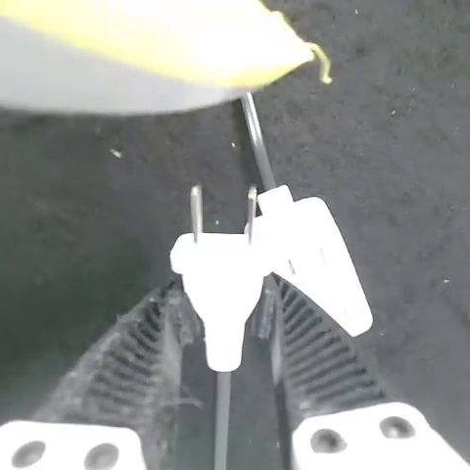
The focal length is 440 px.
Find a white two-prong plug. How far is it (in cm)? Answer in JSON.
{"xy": [214, 279], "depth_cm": 12.3}
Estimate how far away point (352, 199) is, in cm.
17.1
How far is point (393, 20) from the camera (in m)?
0.176
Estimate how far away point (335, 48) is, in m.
0.169
